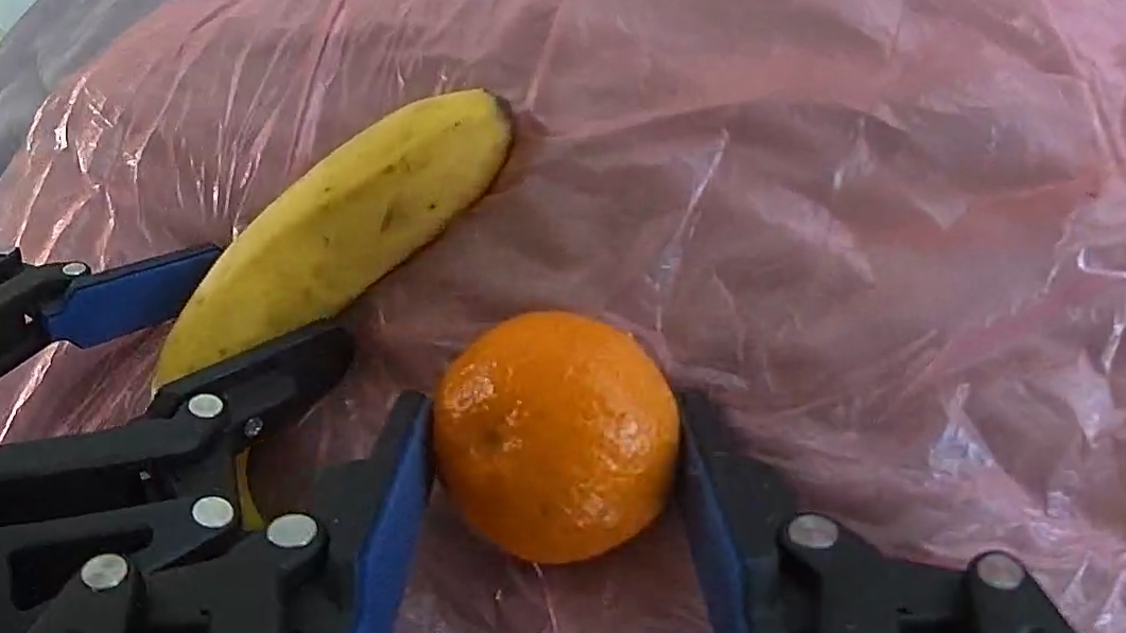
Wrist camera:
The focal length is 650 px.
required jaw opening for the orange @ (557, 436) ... 4.1 cm
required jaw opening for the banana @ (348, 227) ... 3.0 cm
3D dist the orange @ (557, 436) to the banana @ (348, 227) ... 7.1 cm
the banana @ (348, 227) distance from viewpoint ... 13.9 cm
